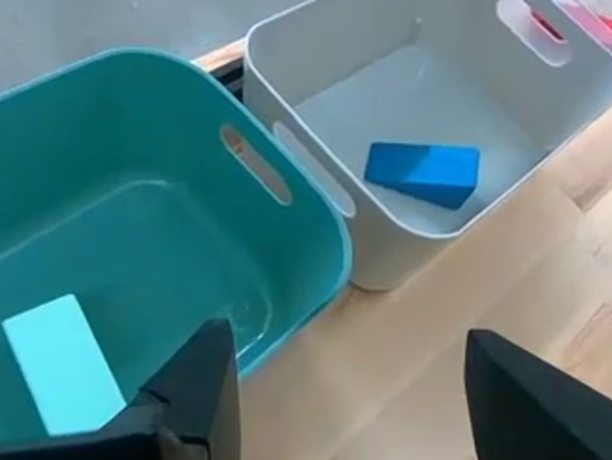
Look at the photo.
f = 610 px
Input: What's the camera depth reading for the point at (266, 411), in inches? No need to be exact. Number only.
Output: 11
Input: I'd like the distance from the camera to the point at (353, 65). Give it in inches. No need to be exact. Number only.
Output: 15
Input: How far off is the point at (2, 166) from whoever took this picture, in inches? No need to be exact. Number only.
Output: 11
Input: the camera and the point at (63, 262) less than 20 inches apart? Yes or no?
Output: Yes
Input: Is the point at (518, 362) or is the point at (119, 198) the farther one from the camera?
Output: point at (119, 198)
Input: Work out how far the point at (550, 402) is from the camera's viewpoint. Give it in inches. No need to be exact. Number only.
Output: 3
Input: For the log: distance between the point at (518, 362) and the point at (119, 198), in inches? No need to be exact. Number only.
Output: 11
